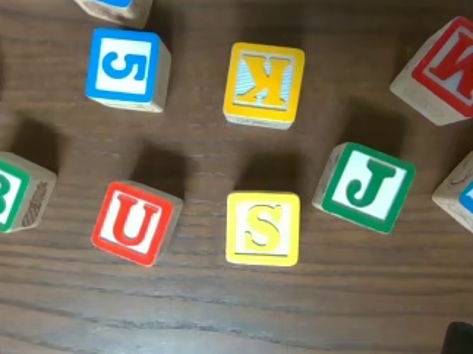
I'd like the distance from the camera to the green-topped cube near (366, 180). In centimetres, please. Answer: About 19.1 centimetres from the camera.
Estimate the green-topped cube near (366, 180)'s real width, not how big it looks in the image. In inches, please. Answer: 1.3 inches wide.
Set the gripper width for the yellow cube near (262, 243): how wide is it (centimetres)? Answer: Looks like 3.0 centimetres.
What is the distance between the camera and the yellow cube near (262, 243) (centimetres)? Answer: It's roughly 19.9 centimetres from the lens.
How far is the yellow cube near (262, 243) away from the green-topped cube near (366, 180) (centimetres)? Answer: That's roughly 4.9 centimetres.
